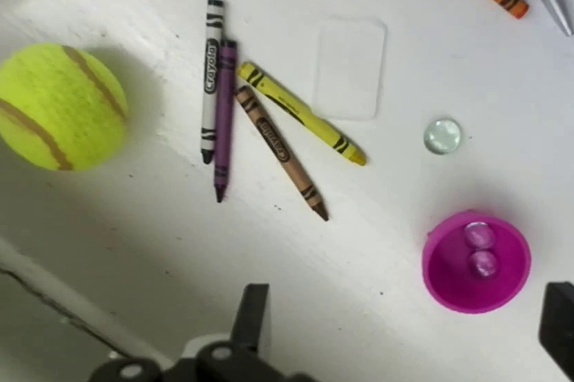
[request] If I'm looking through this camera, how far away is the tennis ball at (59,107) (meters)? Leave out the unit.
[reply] 0.243
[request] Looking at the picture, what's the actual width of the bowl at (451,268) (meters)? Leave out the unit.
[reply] 0.061
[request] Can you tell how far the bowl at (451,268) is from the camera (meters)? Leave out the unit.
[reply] 0.314
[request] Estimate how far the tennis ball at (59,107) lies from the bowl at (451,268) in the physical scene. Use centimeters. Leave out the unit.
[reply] 23.4
